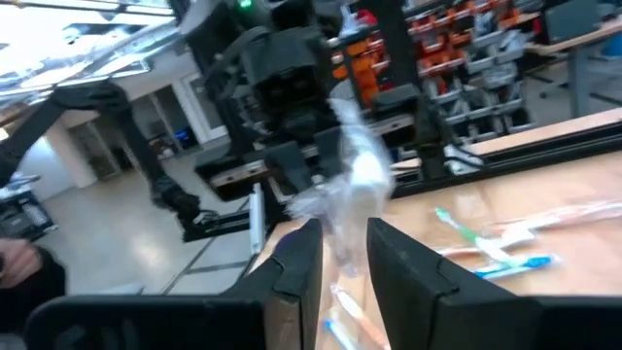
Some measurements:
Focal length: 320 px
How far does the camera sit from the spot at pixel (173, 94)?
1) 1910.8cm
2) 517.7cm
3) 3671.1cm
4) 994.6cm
2)
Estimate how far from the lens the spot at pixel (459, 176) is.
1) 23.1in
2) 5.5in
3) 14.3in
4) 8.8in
1)
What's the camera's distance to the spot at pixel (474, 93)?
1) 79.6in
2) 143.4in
1)
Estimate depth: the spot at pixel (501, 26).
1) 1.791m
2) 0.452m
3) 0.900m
1)
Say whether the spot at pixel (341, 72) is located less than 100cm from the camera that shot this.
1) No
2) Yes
1)
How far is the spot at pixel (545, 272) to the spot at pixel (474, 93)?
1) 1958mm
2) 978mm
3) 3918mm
1)
